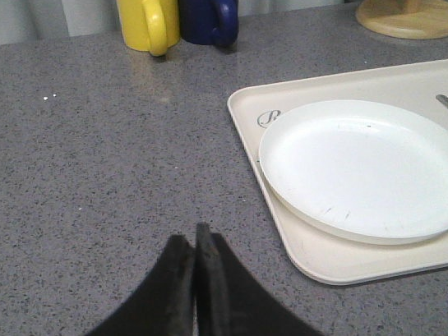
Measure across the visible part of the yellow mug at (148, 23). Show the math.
Physical size ≈ 8.2 cm
Edge pixels: (121, 23), (178, 23)
Size in the image = 178 − 121 = 57 px
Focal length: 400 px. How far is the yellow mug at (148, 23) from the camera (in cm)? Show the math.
Distance = focal length × physical size ÷ size in the image = 400 × 8.2 ÷ 57 = 57.5 cm
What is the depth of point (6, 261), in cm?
32.7
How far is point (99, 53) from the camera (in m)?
0.595
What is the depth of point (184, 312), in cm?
8.4
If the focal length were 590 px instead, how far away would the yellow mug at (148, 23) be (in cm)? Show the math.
Distance = focal length × physical size ÷ size in the image = 590 × 8.2 ÷ 57 = 84.9 cm
